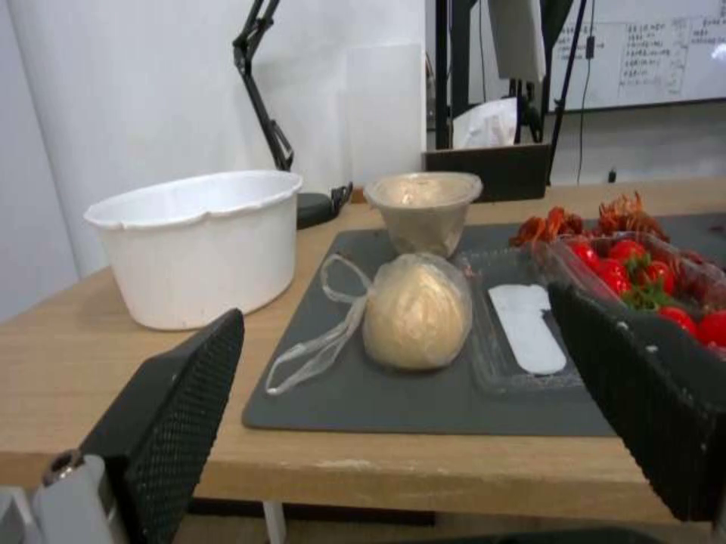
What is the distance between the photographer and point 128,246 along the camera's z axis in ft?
1.101

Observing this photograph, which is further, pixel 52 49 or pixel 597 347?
pixel 52 49

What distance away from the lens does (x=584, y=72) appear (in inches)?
88.43

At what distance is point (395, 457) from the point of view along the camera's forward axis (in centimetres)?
22.0

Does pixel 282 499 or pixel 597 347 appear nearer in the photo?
pixel 597 347

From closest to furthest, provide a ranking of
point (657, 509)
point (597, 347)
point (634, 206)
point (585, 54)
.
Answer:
point (597, 347), point (657, 509), point (634, 206), point (585, 54)

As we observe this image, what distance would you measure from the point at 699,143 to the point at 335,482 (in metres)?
3.379

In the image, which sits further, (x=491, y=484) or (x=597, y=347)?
(x=491, y=484)

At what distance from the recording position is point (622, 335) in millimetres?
85

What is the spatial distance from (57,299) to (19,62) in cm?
59.7

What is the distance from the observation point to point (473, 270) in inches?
16.70

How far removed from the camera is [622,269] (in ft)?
1.098

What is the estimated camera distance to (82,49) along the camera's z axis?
32.36 inches

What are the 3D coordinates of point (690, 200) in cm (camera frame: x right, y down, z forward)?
(55.1, -9.8, 60.8)

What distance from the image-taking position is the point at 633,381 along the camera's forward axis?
0.082 m

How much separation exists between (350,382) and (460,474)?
0.328 feet

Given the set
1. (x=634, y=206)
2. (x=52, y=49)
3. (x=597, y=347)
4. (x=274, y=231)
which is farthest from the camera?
(x=52, y=49)

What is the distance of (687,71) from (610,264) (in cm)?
272.5

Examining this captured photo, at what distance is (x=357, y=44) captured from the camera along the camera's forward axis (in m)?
0.764

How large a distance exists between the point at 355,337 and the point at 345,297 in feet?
0.221

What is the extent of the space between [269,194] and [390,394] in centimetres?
31.7

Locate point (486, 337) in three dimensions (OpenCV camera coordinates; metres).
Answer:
(0.107, 0.038, 0.311)

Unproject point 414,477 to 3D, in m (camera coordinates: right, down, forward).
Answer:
(0.031, 0.086, 0.212)
